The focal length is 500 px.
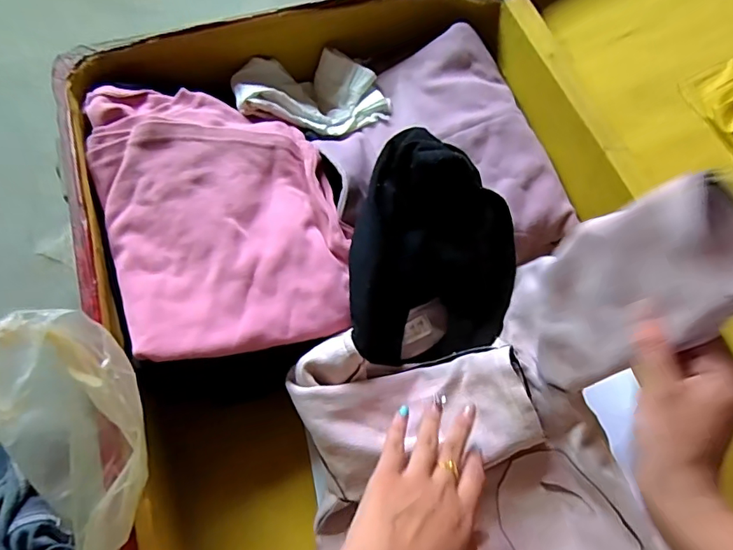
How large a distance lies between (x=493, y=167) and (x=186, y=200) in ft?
1.014

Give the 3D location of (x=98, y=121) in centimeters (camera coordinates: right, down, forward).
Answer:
(-25.6, -14.7, 47.9)

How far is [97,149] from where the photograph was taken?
1.541ft

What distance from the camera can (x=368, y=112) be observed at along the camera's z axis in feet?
1.856

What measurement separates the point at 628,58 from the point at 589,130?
154mm

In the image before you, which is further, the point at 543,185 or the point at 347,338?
the point at 543,185

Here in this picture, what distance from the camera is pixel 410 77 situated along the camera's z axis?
0.577 meters

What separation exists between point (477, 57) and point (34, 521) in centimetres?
62.9

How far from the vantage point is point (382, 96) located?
22.60 inches

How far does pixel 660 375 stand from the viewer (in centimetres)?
30.0

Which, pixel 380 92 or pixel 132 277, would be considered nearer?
pixel 132 277

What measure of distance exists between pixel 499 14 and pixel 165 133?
0.391 metres

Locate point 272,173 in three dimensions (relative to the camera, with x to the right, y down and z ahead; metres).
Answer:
(-0.095, -0.102, 0.502)

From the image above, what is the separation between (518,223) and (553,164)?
98mm

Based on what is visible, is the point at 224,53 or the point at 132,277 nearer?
the point at 132,277

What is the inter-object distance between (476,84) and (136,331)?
0.430 m

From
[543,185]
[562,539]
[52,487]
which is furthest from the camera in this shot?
[543,185]

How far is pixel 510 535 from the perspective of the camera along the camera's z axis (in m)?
0.454

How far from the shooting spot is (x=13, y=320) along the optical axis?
0.290 meters

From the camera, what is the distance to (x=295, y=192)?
0.503 meters

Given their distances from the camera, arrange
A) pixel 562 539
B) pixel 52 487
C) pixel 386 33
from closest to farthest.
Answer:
pixel 52 487 < pixel 562 539 < pixel 386 33

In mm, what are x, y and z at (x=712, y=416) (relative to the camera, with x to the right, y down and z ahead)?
(196, 80, 284)

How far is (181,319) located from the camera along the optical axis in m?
0.410
